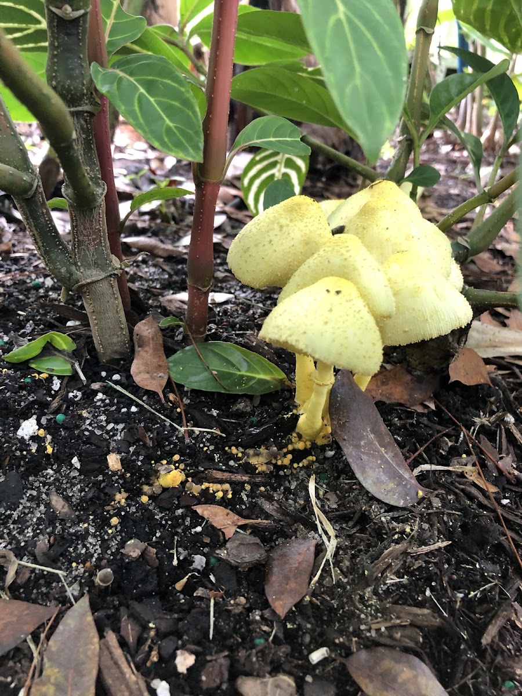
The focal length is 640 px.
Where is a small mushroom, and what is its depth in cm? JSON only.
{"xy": [326, 341], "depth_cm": 20.0}
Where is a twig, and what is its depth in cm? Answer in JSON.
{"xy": [160, 414], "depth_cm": 27.3}
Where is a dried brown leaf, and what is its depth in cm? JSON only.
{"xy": [370, 445], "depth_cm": 25.3}
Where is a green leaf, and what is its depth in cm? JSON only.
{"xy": [286, 95], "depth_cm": 31.5}
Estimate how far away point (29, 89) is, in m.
0.187
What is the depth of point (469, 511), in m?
0.249
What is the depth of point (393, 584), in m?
0.225
